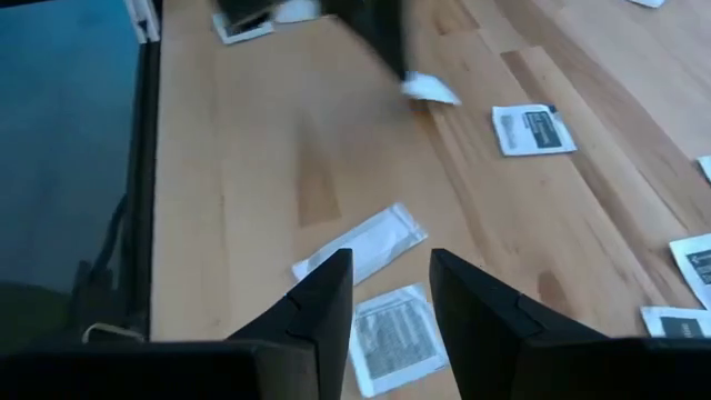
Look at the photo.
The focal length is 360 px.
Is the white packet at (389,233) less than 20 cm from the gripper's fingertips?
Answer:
yes
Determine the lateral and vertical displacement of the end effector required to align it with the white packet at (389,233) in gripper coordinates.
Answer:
right: 0.8 cm, down: 5.2 cm
